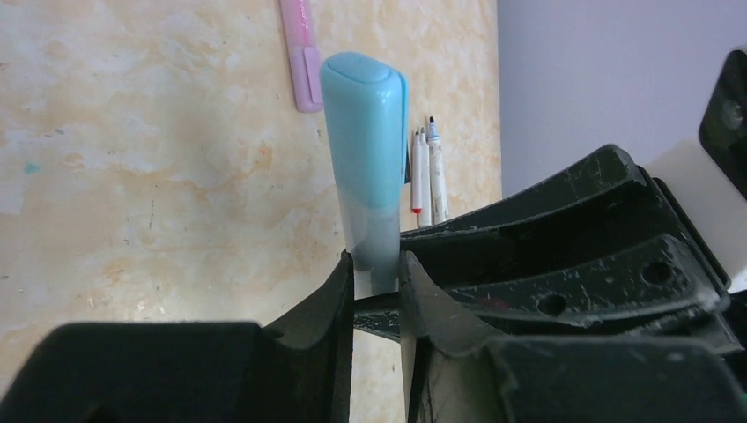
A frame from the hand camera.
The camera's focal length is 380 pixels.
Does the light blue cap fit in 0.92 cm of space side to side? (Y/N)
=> N.
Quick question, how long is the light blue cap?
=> 4.2 cm.
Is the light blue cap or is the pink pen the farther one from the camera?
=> The pink pen.
